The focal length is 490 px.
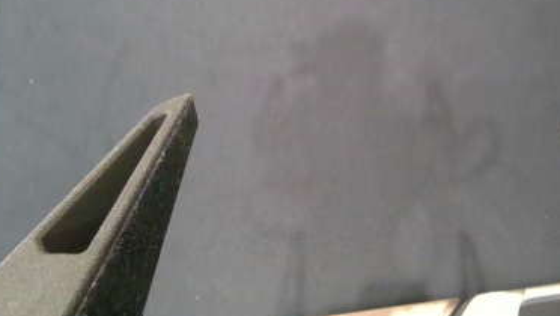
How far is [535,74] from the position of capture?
308 millimetres

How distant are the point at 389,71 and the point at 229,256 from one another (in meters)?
0.16

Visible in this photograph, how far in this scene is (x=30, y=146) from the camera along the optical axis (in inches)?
14.40

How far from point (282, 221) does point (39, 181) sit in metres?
0.17

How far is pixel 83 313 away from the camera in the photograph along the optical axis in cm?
7.6

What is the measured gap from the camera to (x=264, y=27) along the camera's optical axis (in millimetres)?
352

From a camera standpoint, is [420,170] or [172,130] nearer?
[172,130]

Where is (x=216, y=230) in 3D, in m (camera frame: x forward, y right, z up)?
(0.330, -0.040, -0.047)

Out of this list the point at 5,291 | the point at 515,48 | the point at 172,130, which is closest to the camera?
the point at 5,291

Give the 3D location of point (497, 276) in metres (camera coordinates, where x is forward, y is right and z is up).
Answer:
(0.291, 0.134, -0.073)

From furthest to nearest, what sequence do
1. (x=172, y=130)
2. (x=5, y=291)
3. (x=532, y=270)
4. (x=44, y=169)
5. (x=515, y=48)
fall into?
(x=44, y=169) → (x=515, y=48) → (x=532, y=270) → (x=172, y=130) → (x=5, y=291)

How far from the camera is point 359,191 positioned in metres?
0.32

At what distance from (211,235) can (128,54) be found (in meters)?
0.15

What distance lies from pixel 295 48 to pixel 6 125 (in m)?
0.21

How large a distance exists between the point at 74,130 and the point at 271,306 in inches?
7.30

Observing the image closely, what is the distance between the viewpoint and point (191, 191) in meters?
0.34

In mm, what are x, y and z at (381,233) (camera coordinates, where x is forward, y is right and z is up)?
(309, 65, -48)

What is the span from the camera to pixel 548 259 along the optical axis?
0.29m

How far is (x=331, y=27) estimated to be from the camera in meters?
0.34

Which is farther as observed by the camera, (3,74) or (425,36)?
(3,74)

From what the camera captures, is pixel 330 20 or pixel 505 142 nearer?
pixel 505 142

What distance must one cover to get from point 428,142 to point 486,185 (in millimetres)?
47

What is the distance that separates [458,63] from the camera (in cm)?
32.0
